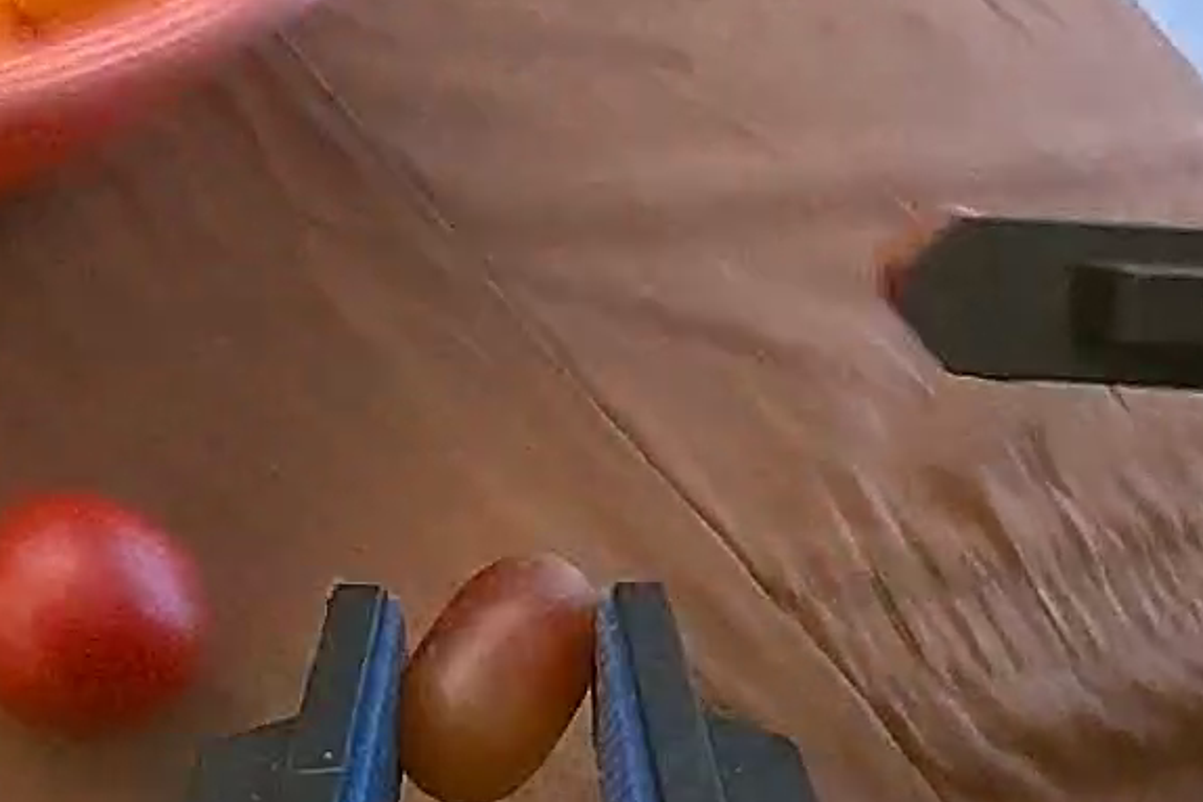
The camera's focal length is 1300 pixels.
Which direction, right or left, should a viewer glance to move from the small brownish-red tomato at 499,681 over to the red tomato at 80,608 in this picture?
Left.

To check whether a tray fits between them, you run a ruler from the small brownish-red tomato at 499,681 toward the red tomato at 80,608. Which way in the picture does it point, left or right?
Left.

